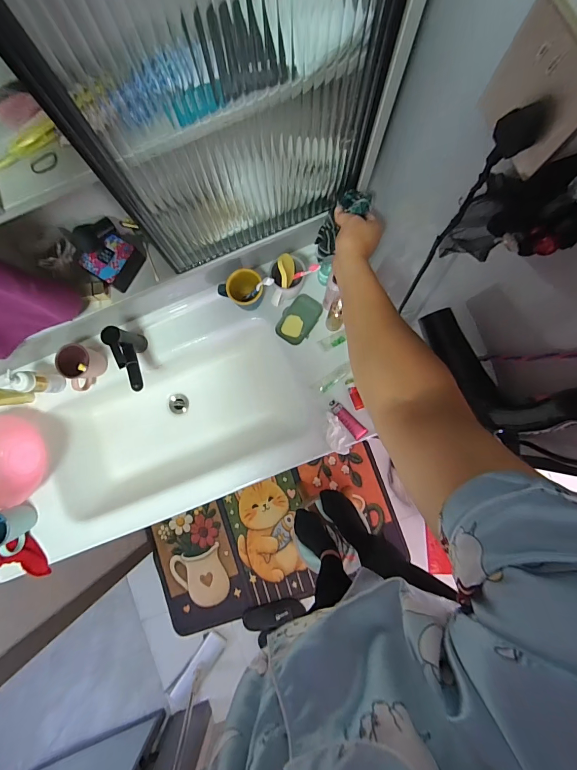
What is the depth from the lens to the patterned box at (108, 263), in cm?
55.8
